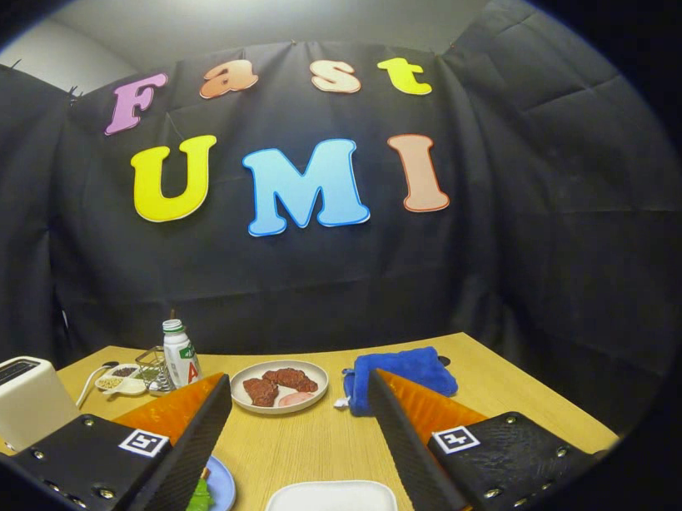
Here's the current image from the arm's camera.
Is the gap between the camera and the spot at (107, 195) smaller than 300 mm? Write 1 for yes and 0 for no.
0
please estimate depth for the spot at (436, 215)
Looks like 777 mm.
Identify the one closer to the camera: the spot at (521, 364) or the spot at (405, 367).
That's the spot at (405, 367).
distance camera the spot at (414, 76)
Estimated at 783 mm.
